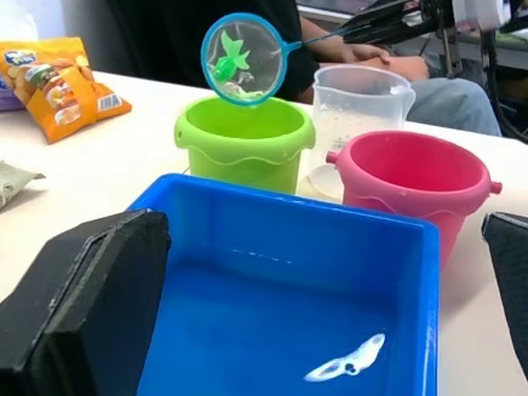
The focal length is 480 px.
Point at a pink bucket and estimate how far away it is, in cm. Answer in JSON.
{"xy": [396, 172], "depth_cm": 40.8}
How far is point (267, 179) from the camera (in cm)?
36.2
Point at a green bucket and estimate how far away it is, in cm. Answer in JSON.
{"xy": [244, 145], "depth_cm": 34.4}
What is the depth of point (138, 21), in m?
0.884
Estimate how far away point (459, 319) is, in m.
0.345
